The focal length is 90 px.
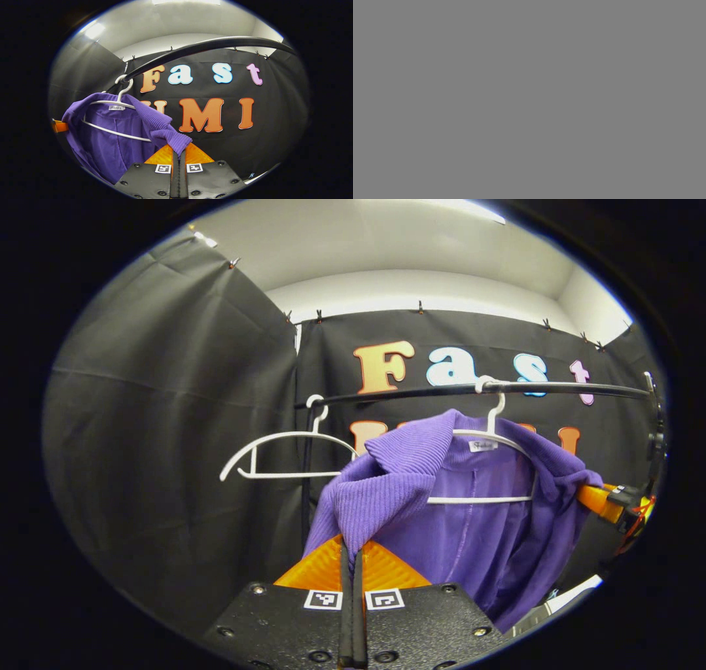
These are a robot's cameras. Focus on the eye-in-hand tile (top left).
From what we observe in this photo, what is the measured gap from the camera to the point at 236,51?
0.71m

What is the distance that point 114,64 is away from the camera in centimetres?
83.3

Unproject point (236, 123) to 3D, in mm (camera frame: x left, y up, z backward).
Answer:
(-505, -213, -608)

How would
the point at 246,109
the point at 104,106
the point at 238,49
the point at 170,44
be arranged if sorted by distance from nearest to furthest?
1. the point at 104,106
2. the point at 246,109
3. the point at 238,49
4. the point at 170,44

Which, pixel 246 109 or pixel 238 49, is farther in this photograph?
pixel 238 49

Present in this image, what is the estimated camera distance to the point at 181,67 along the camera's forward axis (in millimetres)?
814

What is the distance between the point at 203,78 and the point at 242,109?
0.46 meters

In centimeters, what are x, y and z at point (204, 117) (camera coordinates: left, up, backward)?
(-21.6, -14.6, -67.6)

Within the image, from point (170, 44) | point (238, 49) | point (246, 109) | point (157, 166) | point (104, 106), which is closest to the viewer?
point (157, 166)

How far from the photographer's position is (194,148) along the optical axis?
0.336 feet

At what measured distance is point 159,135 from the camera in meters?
0.13

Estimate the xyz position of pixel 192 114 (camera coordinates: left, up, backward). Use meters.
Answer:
(-0.122, -0.119, -0.703)

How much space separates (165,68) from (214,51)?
0.59 meters

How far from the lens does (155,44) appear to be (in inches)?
61.42

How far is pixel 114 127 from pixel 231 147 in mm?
865

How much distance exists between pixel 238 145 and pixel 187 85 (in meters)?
0.80

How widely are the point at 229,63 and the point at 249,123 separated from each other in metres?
0.68

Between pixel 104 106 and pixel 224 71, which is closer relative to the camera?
pixel 104 106

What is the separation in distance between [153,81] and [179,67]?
297 mm

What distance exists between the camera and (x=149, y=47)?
1578 millimetres

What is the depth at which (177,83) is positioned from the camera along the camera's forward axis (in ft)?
2.58

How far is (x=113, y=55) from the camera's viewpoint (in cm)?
75.1
